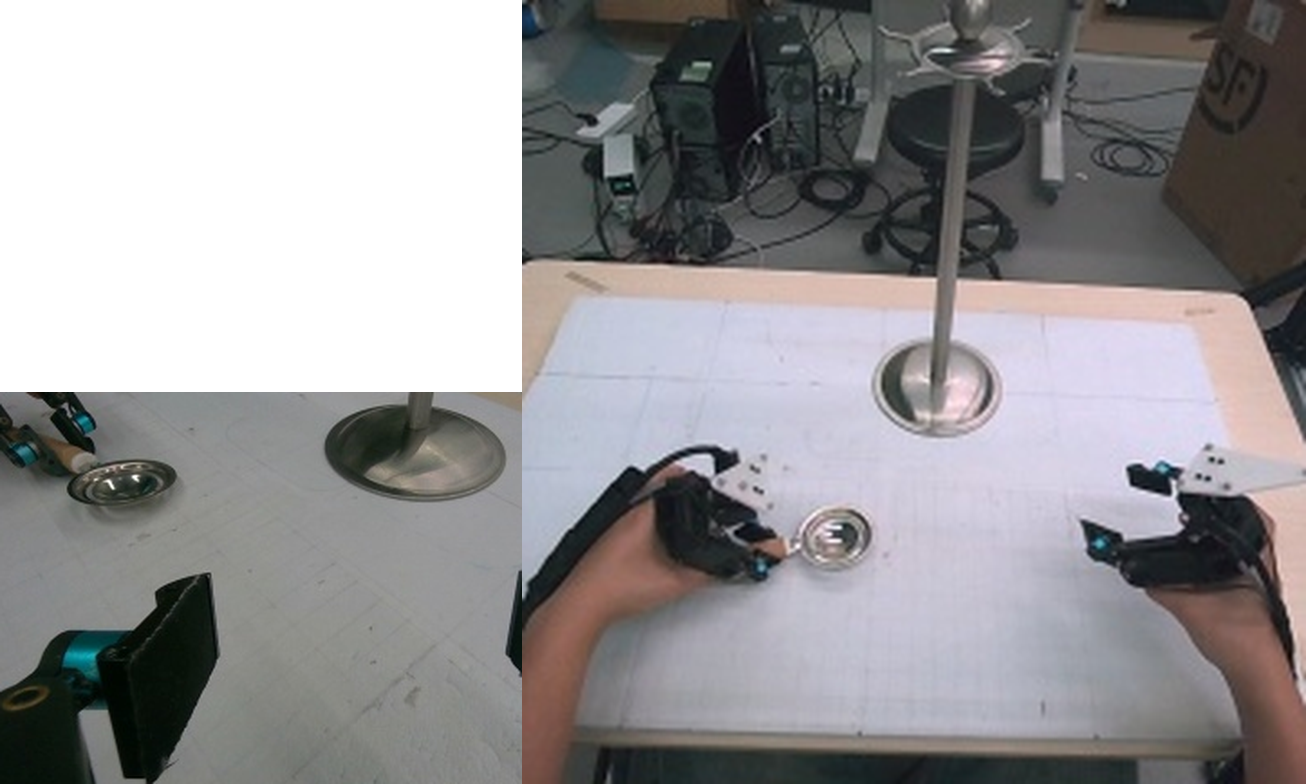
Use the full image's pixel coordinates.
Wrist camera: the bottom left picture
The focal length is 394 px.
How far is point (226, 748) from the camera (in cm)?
16.9
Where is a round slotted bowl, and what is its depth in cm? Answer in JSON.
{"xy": [121, 481], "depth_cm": 29.2}
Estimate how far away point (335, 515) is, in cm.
27.1
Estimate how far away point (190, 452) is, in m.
0.333
